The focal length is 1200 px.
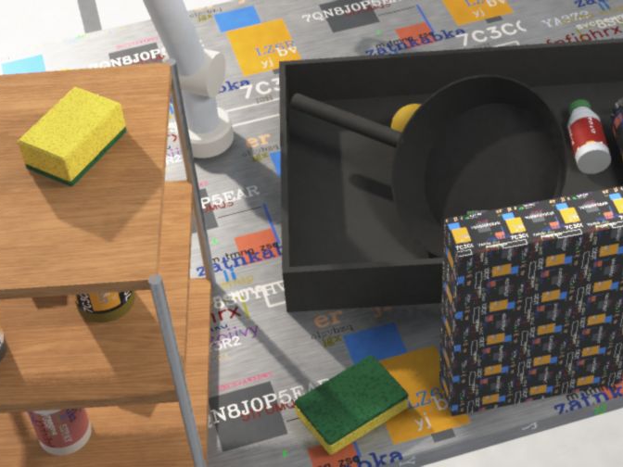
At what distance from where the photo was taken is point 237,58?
183.8 centimetres

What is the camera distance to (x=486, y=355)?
4.260ft

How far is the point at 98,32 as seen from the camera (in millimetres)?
1904

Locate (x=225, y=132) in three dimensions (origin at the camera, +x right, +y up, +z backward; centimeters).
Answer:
(-12.0, 14.2, -167.7)

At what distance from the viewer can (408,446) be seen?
1.350 metres

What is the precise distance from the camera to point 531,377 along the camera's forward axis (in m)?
1.346

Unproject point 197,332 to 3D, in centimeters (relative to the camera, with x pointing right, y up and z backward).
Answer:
(-13.9, -12.0, -146.1)

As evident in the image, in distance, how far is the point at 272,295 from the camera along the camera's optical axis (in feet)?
4.961

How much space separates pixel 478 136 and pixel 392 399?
0.383 meters

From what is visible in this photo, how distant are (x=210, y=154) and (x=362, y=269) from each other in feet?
1.161

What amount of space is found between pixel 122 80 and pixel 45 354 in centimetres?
29.5

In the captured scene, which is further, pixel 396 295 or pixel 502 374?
pixel 396 295

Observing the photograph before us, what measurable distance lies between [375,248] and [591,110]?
36.8 centimetres

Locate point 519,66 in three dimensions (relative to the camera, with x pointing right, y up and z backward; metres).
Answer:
(0.297, 0.239, -1.717)

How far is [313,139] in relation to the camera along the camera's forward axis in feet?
5.575

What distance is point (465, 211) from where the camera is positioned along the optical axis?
1539mm

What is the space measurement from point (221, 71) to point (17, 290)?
638mm

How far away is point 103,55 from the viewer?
6.116ft

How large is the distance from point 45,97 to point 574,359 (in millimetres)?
641
